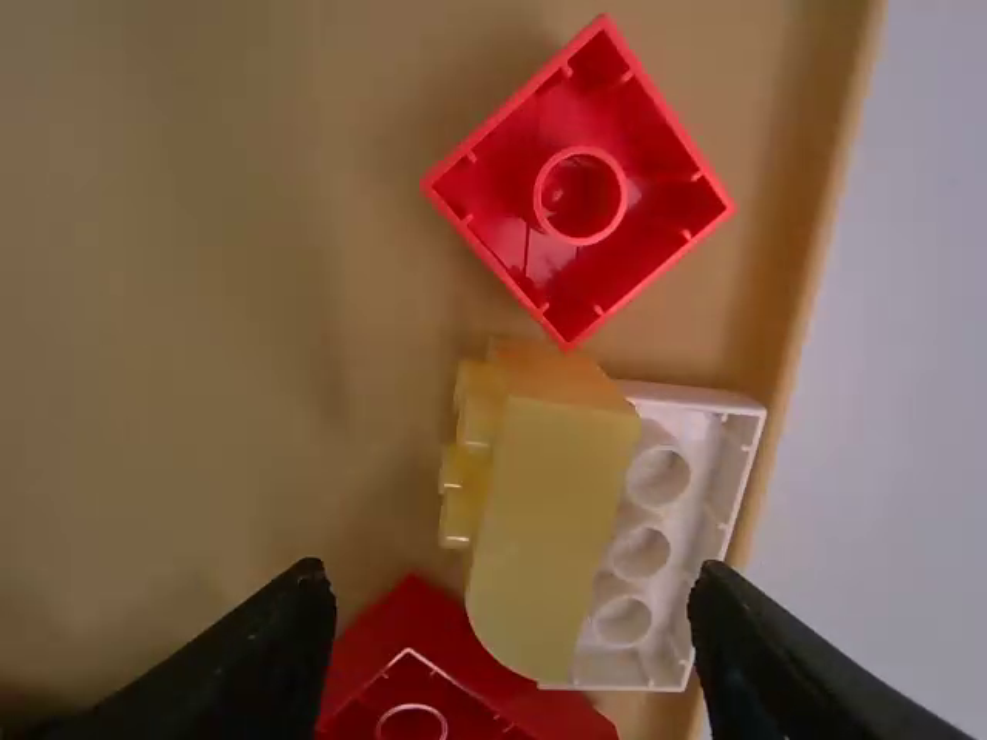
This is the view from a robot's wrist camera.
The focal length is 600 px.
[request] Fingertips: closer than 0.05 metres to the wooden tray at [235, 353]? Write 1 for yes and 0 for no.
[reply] 0
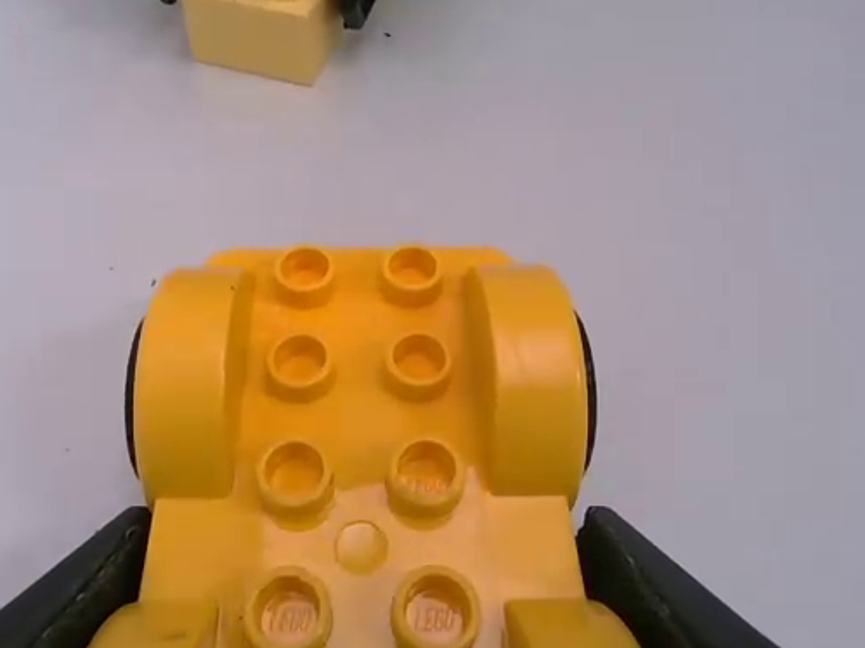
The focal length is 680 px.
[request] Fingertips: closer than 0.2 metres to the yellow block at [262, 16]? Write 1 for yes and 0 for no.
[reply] 1
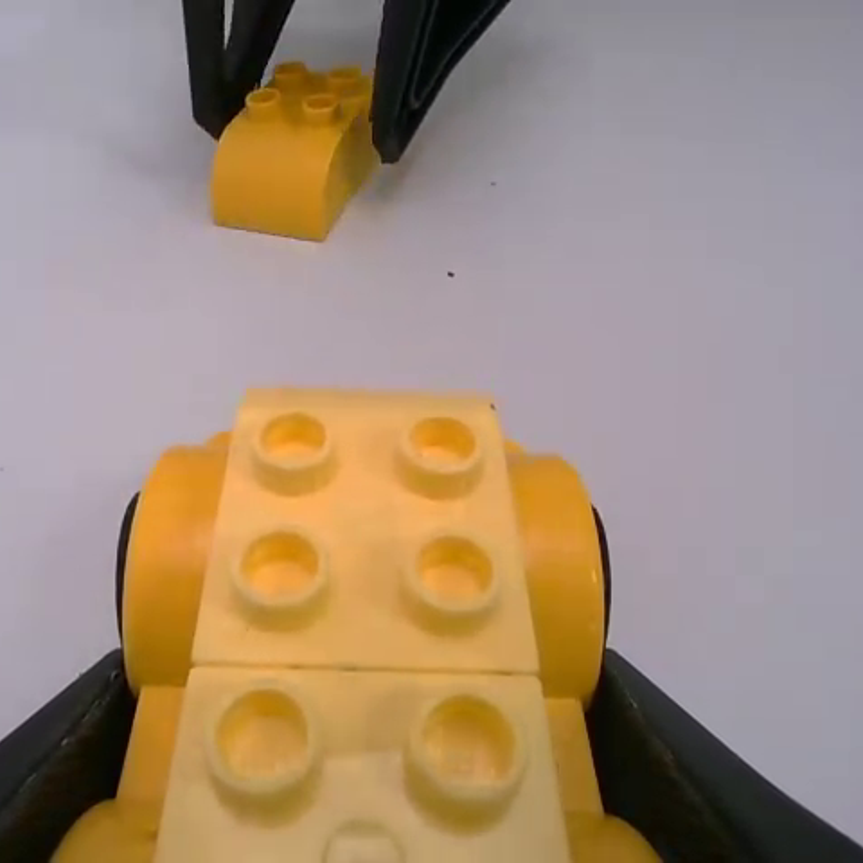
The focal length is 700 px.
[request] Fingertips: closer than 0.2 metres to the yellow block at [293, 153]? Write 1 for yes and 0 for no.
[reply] 1
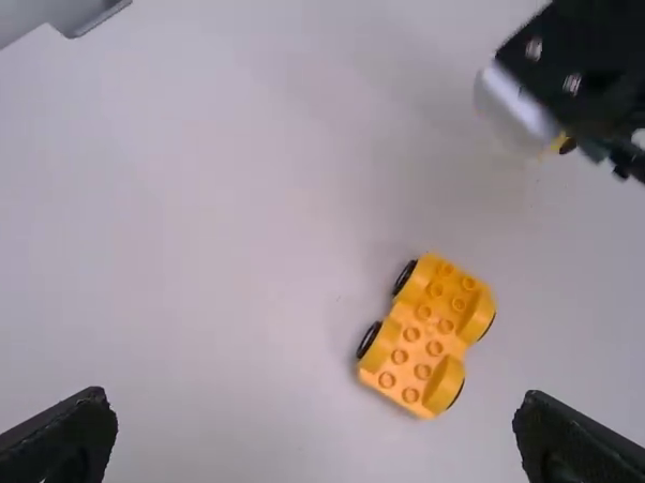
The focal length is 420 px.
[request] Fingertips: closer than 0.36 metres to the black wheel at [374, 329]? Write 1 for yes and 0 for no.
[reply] 1
